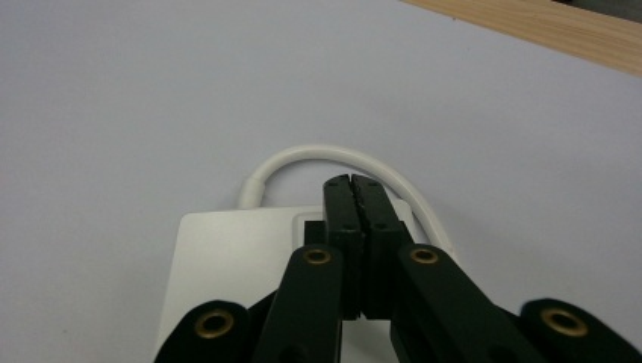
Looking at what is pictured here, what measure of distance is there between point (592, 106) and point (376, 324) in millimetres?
180

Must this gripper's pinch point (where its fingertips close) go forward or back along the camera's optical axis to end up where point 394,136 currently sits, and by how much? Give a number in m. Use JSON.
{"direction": "forward", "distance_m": 0.057}

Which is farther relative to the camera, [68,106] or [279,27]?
[279,27]

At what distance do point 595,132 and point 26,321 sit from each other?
0.270 metres

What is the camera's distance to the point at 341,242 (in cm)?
7.8

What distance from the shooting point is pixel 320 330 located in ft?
0.169

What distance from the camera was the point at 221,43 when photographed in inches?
8.65

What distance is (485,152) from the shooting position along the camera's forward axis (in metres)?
0.162

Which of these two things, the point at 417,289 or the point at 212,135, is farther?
the point at 212,135

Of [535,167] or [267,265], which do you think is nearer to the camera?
[267,265]

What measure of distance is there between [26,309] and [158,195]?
6.5 centimetres

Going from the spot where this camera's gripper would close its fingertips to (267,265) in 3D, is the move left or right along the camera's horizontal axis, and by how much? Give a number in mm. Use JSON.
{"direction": "left", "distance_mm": 27}

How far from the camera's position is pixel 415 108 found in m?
0.180

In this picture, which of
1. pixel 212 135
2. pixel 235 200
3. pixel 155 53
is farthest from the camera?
pixel 155 53

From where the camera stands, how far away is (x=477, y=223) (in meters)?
0.142

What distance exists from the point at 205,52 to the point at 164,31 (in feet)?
0.142

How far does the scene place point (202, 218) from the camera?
121 millimetres

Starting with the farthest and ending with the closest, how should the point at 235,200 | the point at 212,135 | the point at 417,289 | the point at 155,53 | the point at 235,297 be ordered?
the point at 155,53 > the point at 212,135 > the point at 235,200 > the point at 235,297 > the point at 417,289

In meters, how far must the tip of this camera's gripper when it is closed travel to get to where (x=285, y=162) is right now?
0.051

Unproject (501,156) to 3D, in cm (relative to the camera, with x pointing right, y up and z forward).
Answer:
(8.9, 1.2, 16.0)

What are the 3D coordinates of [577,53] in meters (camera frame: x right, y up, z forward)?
(0.182, 0.090, 0.231)

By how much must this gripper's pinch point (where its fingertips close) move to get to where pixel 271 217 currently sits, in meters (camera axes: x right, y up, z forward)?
(-0.026, -0.006, 0.007)

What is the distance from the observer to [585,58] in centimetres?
22.8

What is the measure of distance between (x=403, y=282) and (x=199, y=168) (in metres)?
0.127

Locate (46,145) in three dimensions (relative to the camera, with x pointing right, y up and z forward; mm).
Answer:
(-149, 19, 177)

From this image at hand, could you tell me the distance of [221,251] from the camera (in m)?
0.114

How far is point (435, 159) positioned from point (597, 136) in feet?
0.276
